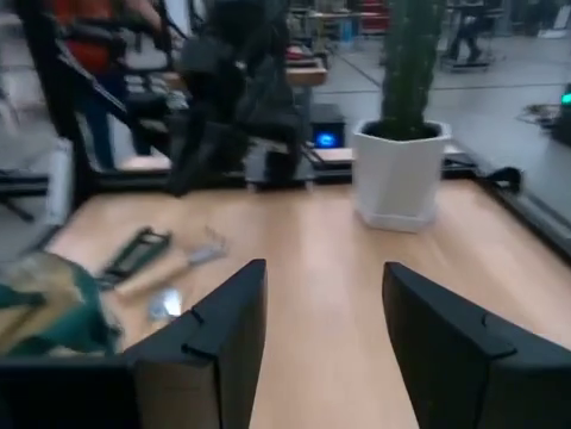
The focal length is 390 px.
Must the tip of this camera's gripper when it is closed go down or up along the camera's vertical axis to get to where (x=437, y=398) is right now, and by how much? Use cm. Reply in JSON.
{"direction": "down", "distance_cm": 1.8}

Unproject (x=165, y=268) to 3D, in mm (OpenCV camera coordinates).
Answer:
(-151, 68, 490)

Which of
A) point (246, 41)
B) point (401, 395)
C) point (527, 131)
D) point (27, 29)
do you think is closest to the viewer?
point (401, 395)

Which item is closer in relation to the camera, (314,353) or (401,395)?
(401,395)

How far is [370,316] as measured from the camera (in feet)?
1.384

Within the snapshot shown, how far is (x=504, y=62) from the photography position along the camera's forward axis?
501.4cm

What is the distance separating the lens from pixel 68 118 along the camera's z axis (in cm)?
64.9

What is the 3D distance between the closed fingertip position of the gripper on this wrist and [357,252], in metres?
0.430

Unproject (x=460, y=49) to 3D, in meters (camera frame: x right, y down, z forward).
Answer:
(2.322, -2.180, 5.014)

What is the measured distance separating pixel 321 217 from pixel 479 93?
194.44 inches

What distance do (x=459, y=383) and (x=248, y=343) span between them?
0.134ft

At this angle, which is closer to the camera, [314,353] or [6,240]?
[314,353]

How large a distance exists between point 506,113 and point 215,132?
14.534 feet

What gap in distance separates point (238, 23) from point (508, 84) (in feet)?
17.628

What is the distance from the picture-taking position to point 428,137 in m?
0.549

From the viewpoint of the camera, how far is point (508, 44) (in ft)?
16.464

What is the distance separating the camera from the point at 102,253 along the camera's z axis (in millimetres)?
548

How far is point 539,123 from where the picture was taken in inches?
144.09

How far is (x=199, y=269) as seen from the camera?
506 mm

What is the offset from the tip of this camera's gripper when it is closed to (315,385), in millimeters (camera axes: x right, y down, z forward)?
(15, 137, 241)

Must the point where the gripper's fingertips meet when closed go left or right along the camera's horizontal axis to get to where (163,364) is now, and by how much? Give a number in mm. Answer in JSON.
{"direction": "left", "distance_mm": 25}

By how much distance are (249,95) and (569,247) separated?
45.1cm

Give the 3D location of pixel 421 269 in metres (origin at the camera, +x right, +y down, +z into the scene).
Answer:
(0.174, 0.071, 0.490)

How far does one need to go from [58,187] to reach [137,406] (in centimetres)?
70.8

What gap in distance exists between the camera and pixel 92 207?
67.0 centimetres

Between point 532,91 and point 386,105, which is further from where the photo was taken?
point 532,91

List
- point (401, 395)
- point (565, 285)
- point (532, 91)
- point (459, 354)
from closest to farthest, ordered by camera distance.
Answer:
point (459, 354)
point (401, 395)
point (565, 285)
point (532, 91)
